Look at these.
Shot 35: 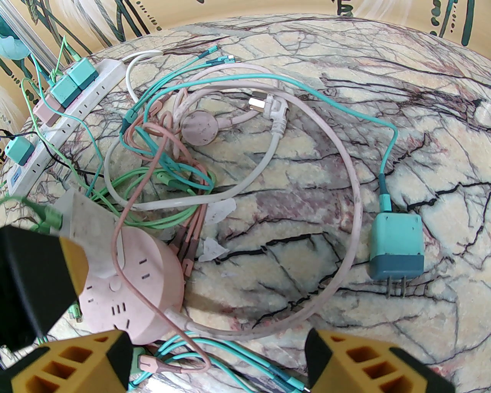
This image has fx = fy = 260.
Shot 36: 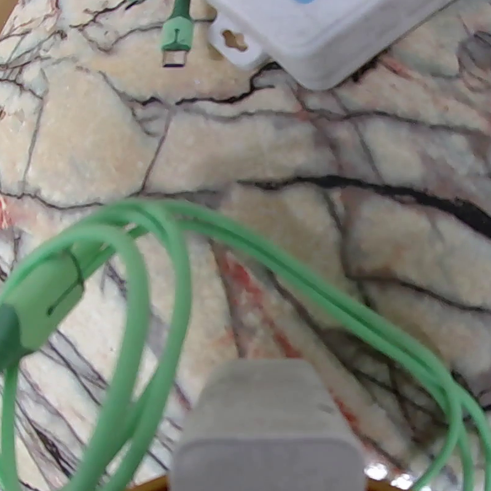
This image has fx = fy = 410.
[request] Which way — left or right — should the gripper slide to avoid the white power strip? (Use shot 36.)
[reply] left
